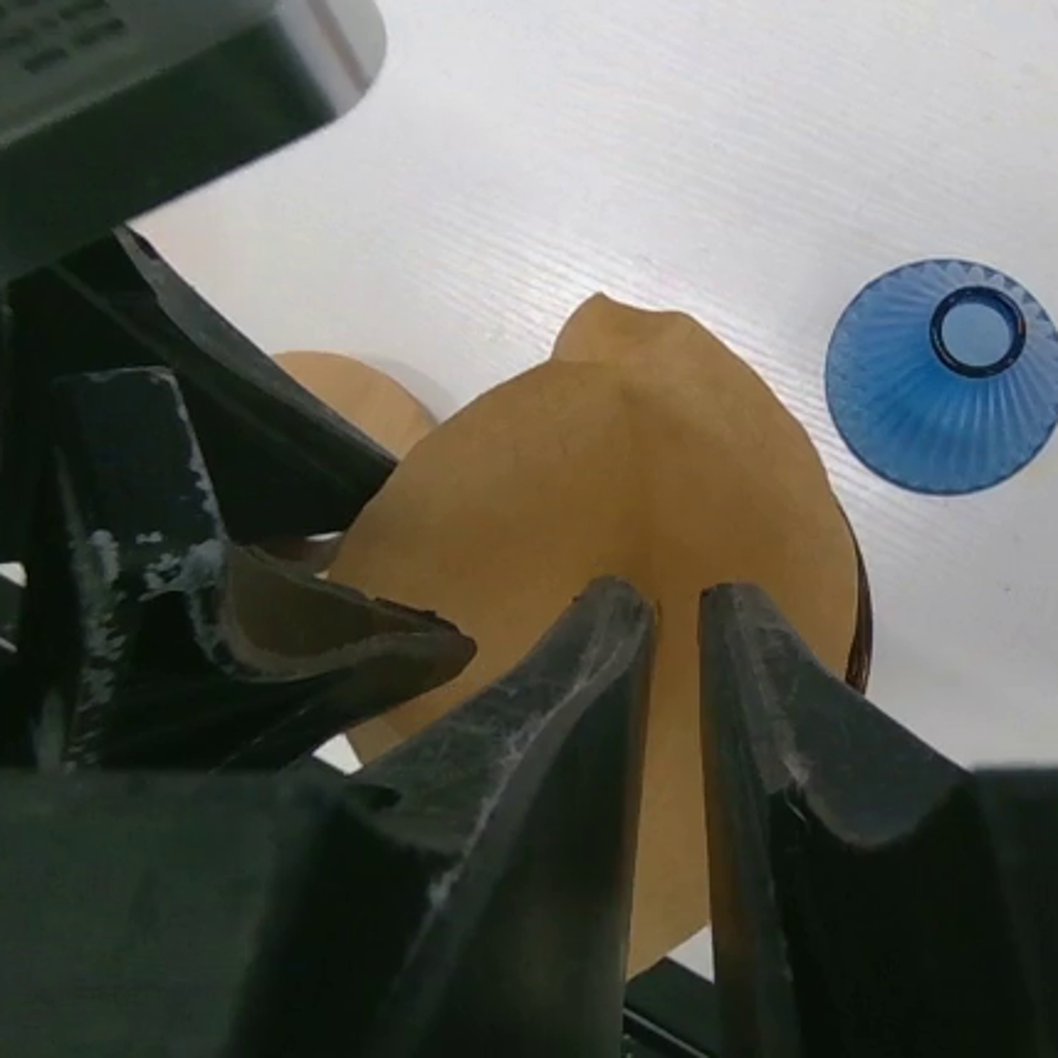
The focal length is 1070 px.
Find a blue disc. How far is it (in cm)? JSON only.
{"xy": [943, 369], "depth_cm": 35.4}
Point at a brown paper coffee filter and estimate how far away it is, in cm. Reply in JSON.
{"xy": [631, 465], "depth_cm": 19.4}
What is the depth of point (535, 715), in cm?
9.1
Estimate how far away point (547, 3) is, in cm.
46.0
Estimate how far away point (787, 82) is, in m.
0.447
